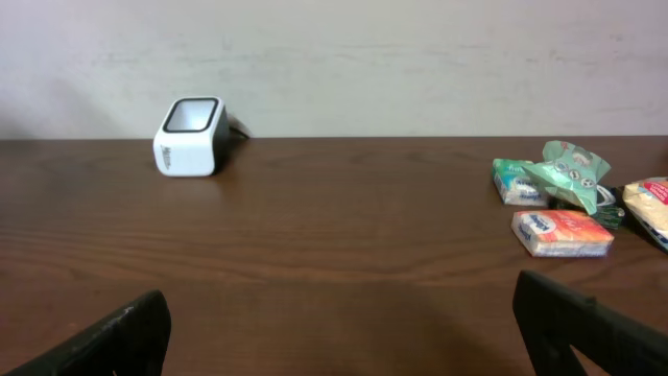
closer: point <188, 135> or point <188, 349>: Point <188, 349>
further back: point <91, 146> or point <561, 231>: Point <91, 146>
point <91, 146> ↔ point <186, 173> distance: 265 mm
point <244, 81> observed depth: 575 mm
measured depth of point <16, 144>: 637 mm
estimated 3D distance, point <244, 81> to point <561, 231>: 498 mm
sensor-to-point <186, 173> distance: 500 mm
